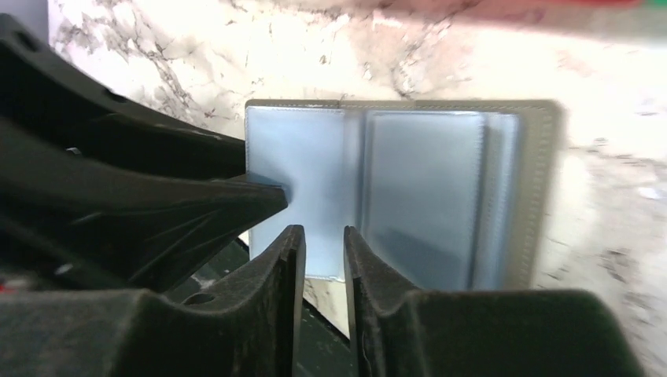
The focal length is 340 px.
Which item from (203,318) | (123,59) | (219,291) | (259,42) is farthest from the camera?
(123,59)

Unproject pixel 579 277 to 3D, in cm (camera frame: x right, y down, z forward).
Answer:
(9.7, 3.5, 13.5)

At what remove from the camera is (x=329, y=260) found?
0.632 ft

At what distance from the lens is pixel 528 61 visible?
0.13 metres

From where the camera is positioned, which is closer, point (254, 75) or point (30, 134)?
point (30, 134)

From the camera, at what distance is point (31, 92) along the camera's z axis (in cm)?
11.8

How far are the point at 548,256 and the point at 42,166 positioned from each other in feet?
0.59

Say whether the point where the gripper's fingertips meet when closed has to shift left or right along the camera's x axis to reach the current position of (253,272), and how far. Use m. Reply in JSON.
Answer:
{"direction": "left", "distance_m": 0.017}

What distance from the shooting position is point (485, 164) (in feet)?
0.48

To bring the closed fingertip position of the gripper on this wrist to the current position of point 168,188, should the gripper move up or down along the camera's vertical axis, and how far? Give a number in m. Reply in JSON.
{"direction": "up", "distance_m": 0.020}

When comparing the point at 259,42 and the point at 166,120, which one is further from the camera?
the point at 259,42

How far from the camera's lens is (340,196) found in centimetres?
18.1

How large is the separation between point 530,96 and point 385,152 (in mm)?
64

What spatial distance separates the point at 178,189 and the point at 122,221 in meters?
0.02

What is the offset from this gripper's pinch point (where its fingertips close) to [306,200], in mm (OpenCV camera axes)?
(-11, -13, 36)

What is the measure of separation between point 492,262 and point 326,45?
0.14 meters

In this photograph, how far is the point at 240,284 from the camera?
0.08 metres

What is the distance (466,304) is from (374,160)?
137 millimetres

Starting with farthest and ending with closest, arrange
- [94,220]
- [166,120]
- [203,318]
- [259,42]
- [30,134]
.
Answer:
[259,42] > [166,120] > [94,220] > [30,134] > [203,318]

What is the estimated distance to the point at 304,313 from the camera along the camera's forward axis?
237 millimetres

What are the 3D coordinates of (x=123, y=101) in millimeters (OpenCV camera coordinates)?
(-92, -38, 146)

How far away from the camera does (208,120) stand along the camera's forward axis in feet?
0.87

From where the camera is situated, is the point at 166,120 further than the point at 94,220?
Yes

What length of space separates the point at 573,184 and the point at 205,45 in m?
0.25

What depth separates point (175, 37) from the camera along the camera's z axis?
27.5 centimetres

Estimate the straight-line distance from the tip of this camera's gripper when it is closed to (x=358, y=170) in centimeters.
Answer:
4.2

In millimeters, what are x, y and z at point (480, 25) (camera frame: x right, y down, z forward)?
(61, -69, 141)
